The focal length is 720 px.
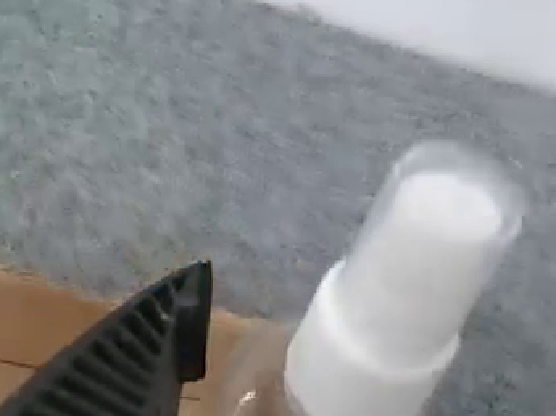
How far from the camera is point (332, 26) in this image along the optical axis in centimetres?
39.7

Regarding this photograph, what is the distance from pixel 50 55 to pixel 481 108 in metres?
0.219

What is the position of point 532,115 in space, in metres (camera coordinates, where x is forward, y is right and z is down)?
(0.375, 0.133, -0.048)

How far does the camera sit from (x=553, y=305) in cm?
31.4

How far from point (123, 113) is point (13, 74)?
54mm

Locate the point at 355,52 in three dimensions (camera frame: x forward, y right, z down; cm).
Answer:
(38.8, 4.2, -8.5)

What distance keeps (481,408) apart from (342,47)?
0.198m

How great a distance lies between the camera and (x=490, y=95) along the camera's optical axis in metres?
0.381

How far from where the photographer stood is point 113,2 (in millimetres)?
371

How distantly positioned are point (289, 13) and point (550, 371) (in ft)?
0.734

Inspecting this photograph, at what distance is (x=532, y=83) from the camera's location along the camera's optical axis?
1.317ft

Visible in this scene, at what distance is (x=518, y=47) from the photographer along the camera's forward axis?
0.392m

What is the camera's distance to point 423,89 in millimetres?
382

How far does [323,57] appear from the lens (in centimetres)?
38.2
